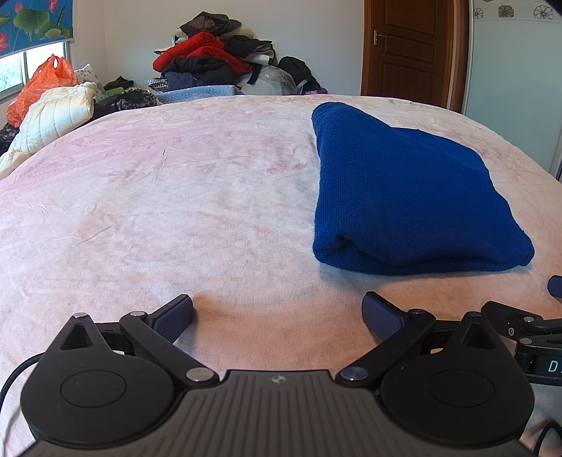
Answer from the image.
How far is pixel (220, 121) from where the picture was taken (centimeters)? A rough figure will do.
46 cm
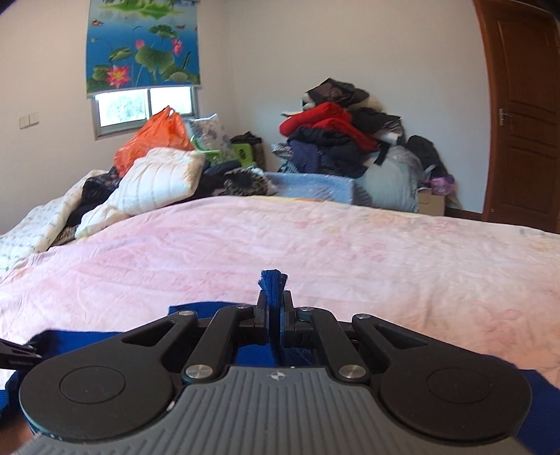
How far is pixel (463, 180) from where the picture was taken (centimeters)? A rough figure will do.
178 cm
